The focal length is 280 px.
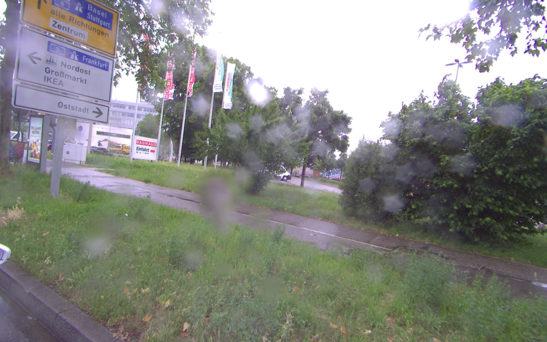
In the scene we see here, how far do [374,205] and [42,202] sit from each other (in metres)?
9.14

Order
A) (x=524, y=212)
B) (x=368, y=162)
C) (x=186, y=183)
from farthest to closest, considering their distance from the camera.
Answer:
(x=186, y=183), (x=368, y=162), (x=524, y=212)

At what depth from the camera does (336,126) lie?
19186 millimetres

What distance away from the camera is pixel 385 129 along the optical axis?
1116 centimetres

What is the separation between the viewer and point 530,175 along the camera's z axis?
667 centimetres

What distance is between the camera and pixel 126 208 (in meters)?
6.42

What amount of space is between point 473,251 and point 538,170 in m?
2.54

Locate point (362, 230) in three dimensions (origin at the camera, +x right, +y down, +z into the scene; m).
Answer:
(2.67, 1.52, 8.59)

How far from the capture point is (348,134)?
19.4m

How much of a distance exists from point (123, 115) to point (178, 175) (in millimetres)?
10020

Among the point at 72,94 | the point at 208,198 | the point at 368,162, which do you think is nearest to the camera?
the point at 72,94

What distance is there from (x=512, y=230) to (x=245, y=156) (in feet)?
31.1

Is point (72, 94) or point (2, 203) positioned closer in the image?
point (2, 203)

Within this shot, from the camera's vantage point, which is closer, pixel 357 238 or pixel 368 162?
pixel 357 238

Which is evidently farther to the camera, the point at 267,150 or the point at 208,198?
the point at 267,150

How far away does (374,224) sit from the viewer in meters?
9.47

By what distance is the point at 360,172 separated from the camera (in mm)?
9559

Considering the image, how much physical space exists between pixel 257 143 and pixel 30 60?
26.1 feet

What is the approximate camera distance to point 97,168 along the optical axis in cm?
1897

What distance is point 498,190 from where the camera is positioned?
724cm

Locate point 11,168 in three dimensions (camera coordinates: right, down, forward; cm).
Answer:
(-822, -32, 878)

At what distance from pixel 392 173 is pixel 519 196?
3.18m

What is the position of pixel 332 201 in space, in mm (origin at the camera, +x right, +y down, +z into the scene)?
(2748, 1069, 13421)
